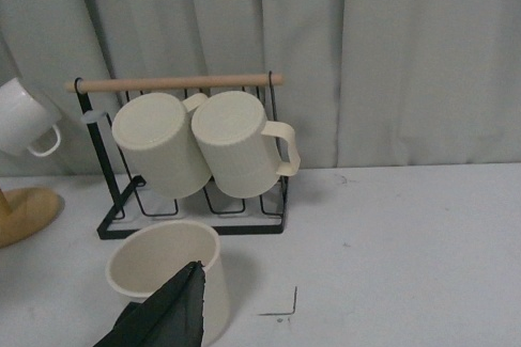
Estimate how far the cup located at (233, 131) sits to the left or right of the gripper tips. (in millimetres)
100 mm to the left
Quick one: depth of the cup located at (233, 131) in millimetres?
approx. 420 mm
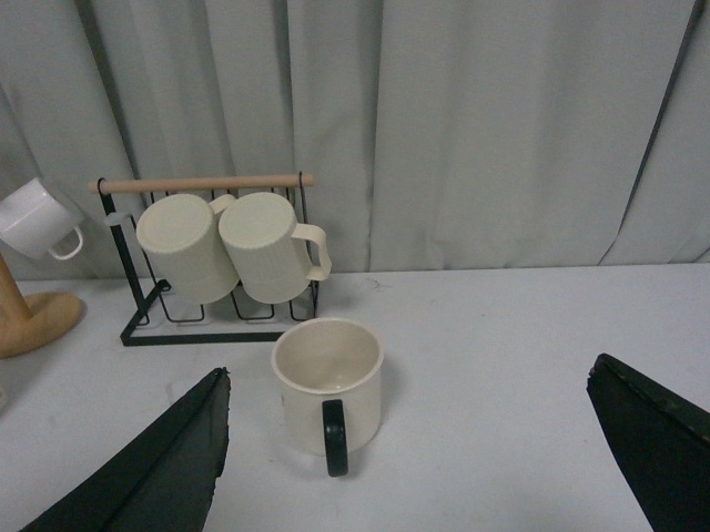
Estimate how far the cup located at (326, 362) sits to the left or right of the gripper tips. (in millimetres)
37 mm to the left
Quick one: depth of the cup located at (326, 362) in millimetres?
approx. 435 mm
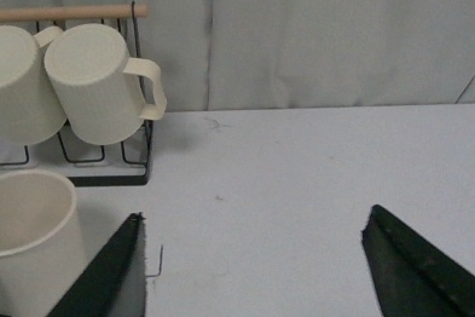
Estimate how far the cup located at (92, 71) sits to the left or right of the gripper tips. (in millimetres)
97 mm to the left
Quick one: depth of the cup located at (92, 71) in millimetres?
approx. 420 mm
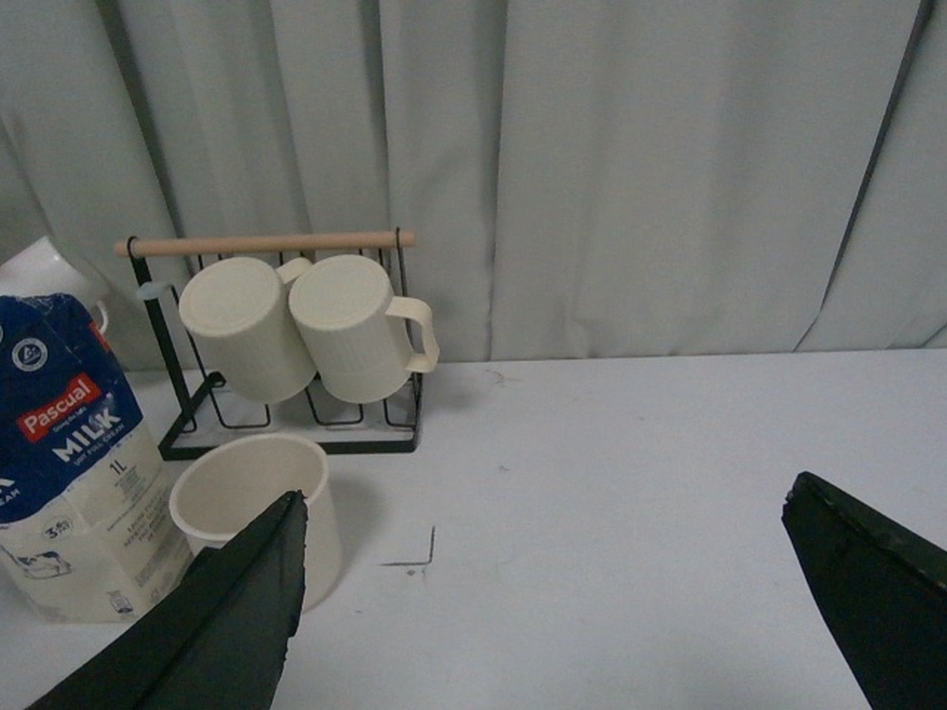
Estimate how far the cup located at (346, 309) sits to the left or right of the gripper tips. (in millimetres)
100 mm to the left
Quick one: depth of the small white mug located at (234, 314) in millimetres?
approx. 421 mm
